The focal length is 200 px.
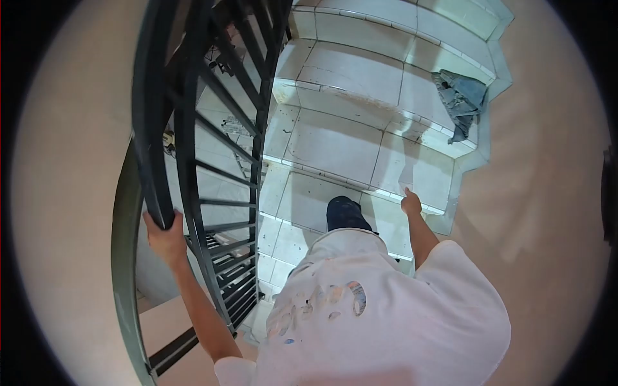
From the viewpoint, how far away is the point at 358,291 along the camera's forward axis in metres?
0.252

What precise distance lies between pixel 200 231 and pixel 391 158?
2.542ft

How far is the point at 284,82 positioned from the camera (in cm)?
69.4

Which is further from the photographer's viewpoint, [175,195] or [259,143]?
[259,143]

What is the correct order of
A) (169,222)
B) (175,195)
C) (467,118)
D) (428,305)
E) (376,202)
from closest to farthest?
1. (428,305)
2. (169,222)
3. (175,195)
4. (467,118)
5. (376,202)

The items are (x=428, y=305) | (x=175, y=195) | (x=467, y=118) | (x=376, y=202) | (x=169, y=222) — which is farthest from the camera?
(x=376, y=202)

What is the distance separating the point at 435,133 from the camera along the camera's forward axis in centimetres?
66.1

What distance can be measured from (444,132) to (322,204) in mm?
686

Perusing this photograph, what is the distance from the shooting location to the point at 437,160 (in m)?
0.793

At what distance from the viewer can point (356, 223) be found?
24.85 inches

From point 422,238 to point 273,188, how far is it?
31.86 inches

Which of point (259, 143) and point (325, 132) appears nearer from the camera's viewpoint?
point (259, 143)

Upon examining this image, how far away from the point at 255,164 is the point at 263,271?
94.0 centimetres

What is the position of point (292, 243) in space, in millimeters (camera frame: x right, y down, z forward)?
(-135, 292, 1195)

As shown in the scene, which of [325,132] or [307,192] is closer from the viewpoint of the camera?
[325,132]

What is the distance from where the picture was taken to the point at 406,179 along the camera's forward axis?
0.813 metres

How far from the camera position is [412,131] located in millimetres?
736

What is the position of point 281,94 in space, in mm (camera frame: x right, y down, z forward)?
(-145, -450, 788)

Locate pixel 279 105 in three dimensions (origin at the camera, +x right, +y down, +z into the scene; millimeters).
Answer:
(-168, -438, 879)

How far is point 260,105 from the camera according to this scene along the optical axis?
633 mm

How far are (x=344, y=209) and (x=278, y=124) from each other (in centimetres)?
49.8

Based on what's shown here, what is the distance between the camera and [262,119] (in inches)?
26.72

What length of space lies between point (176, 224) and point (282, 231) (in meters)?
0.888
